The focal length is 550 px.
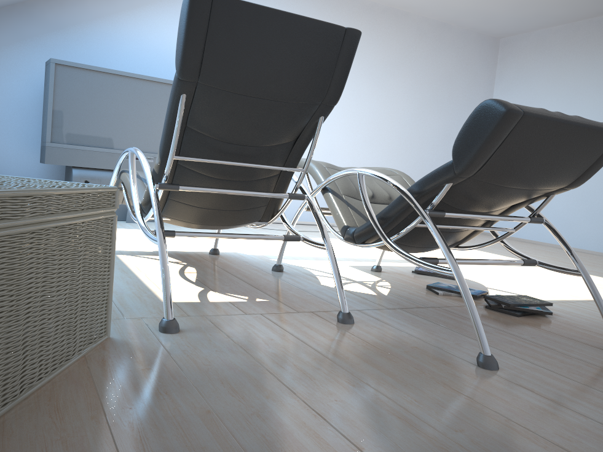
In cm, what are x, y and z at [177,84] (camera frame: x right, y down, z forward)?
(-48, -55, 212)

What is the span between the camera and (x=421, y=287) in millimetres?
3347

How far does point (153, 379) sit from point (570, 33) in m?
7.43

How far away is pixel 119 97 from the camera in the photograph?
526cm

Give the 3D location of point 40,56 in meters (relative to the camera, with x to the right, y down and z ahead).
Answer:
(-2.55, -1.66, 5.33)

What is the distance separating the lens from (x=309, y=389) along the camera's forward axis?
1.56 m

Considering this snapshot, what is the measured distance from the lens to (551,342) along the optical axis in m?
2.32

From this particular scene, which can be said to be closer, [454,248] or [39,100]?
[454,248]

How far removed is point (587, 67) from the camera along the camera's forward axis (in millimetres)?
6870

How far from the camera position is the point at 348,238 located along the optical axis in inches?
109

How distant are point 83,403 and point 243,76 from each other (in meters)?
1.36

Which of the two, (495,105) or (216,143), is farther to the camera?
(216,143)

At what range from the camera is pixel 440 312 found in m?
2.71

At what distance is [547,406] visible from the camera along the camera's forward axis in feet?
5.27

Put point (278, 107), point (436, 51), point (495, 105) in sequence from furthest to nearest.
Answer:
point (436, 51) > point (278, 107) > point (495, 105)

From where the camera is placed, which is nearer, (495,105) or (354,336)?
(495,105)

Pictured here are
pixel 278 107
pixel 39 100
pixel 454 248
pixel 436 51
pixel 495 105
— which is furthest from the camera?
pixel 436 51

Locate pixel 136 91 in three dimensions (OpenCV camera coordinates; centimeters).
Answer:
(-162, -132, 534)

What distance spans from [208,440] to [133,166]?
1.77 metres

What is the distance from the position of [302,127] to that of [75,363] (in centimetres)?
141

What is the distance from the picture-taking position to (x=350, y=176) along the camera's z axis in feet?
10.6

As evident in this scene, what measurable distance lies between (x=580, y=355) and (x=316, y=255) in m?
2.33

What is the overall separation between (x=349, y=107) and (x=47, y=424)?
6272 millimetres
